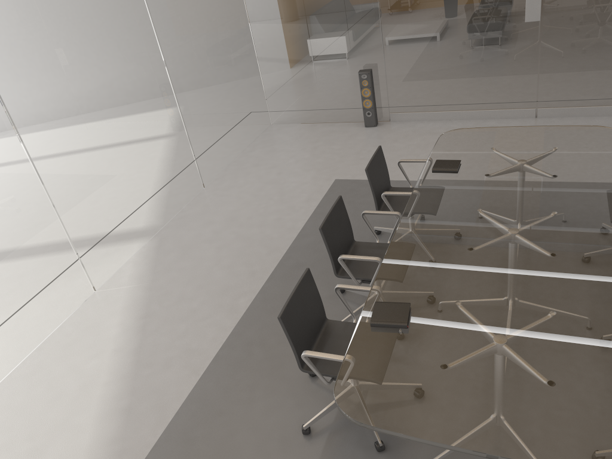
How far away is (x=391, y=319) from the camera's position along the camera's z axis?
102 inches

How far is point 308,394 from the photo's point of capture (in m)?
3.26

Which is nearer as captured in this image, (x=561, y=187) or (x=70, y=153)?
(x=561, y=187)

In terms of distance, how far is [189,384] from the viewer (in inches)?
138

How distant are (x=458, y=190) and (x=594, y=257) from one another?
1037 mm

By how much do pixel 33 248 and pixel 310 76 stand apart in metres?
4.12

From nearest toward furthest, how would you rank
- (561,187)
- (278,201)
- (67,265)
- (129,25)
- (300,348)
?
(300,348) → (561,187) → (67,265) → (129,25) → (278,201)

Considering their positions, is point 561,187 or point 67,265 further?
point 67,265

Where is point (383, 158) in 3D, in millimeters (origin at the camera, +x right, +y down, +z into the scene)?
(622, -569, 4261)

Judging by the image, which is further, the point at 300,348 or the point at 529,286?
the point at 300,348

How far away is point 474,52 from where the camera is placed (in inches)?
234

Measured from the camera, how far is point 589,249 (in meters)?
2.83

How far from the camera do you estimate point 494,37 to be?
5785 millimetres

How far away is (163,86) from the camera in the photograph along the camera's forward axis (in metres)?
5.33

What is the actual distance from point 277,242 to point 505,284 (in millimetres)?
2455

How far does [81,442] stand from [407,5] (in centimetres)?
530

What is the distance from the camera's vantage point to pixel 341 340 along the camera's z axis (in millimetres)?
2999

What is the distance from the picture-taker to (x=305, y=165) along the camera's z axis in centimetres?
611

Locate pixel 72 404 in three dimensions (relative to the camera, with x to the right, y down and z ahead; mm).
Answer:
(-1564, 1173, 3543)

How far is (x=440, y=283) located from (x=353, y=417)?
0.94 metres

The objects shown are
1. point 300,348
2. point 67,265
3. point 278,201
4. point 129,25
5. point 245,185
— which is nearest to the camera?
point 300,348

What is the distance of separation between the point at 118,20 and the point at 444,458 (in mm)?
4349

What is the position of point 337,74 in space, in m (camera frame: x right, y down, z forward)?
(0.40, -1.96, 6.70)
